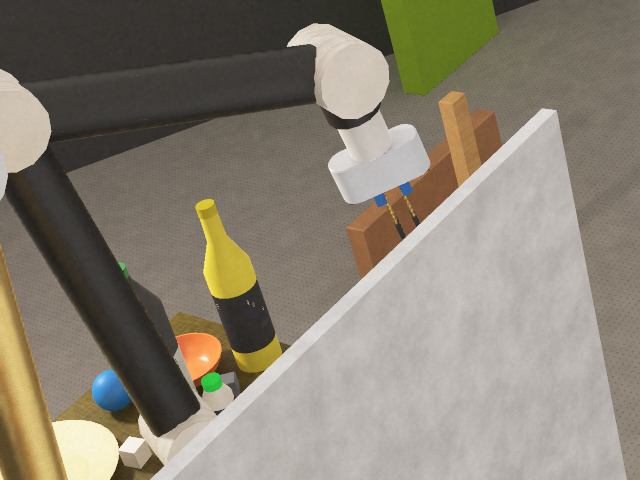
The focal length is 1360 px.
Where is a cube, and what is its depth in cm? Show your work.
Pixel: (134, 452)
Edges: (123, 443), (146, 461)
Size in pixels = √((146 − 123)² + (461 − 443)²) = 29 px
Physical size ≈ 4.4 cm
Distance from the camera = focal length × physical size / size in pixels = 1360 × 4.4 / 29 = 206.3 cm
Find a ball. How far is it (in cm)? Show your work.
Pixel: (109, 392)
Edges: (98, 376), (118, 409)
Size in pixels = √((118 − 98)² + (409 − 376)²) = 39 px
Physical size ≈ 6.2 cm
Distance from the camera = focal length × physical size / size in pixels = 1360 × 6.2 / 39 = 216.2 cm
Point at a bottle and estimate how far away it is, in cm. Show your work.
Pixel: (237, 295)
Edges: (211, 292), (256, 277)
Size in pixels = √((256 − 211)² + (292 − 277)²) = 47 px
Physical size ≈ 7.5 cm
Distance from the camera = focal length × physical size / size in pixels = 1360 × 7.5 / 47 = 217.0 cm
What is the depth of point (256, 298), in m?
2.142
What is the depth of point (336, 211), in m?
3.993
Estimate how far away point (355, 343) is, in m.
1.380
